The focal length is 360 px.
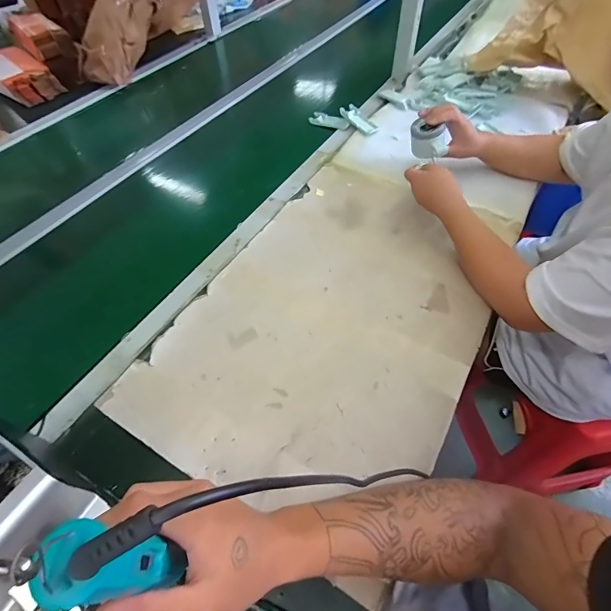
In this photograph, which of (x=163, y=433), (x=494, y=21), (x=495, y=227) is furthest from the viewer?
(x=494, y=21)

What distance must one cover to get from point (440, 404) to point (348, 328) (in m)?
0.162

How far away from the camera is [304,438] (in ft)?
1.436

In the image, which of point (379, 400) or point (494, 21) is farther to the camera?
point (494, 21)

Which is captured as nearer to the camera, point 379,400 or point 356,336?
point 379,400

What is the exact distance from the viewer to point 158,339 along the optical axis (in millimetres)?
514

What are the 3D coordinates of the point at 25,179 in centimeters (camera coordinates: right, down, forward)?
(-97.4, -43.7, 123.5)

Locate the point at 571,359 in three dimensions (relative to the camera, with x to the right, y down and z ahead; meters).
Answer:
(0.439, 0.089, 0.588)

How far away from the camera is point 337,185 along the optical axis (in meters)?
0.727

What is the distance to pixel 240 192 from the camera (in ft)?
6.416

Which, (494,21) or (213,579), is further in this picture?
(494,21)

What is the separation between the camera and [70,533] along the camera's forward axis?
0.154m

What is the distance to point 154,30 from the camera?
48.34 inches

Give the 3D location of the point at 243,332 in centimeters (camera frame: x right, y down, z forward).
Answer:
(-9.2, 4.0, 52.9)

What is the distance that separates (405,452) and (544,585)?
16.2cm

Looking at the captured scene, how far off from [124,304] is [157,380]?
1.305 metres

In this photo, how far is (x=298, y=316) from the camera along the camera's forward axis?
544 millimetres

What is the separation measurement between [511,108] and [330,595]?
1054 millimetres

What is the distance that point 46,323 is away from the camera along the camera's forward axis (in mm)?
1354

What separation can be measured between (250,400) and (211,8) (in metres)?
1.372

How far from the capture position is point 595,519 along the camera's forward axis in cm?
29.4

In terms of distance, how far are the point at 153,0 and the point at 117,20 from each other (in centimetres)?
18.1

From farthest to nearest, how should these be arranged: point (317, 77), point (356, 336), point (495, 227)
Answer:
1. point (317, 77)
2. point (495, 227)
3. point (356, 336)
